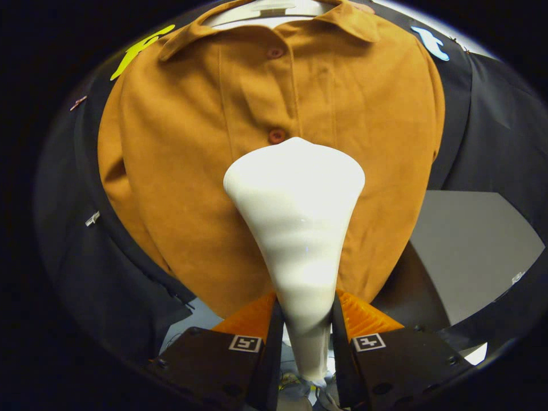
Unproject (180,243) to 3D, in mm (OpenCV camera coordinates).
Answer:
(-120, 52, 211)

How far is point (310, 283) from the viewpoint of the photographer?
0.342 feet

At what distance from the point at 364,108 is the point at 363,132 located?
0.027 m

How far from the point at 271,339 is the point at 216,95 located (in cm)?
20.4

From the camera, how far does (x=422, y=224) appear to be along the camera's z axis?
234 millimetres

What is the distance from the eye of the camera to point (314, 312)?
10.1cm

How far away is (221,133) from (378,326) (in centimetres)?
20.0

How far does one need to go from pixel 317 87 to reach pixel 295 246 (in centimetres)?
14.7

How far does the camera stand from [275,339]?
7.2 centimetres

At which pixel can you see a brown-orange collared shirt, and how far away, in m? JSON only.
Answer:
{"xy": [184, 171], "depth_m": 0.169}

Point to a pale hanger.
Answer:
(275, 8)

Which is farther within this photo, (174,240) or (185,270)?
(185,270)

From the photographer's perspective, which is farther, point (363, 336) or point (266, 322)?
point (266, 322)

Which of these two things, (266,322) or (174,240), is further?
(174,240)

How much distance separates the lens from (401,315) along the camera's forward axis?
7.91 inches

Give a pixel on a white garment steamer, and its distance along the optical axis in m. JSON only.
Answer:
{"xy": [298, 217], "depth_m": 0.108}

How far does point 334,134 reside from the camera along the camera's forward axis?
0.494 feet

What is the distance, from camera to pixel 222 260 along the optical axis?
0.225 meters

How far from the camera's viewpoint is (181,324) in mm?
847

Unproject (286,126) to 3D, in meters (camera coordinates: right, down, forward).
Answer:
(0.008, -0.078, 0.147)
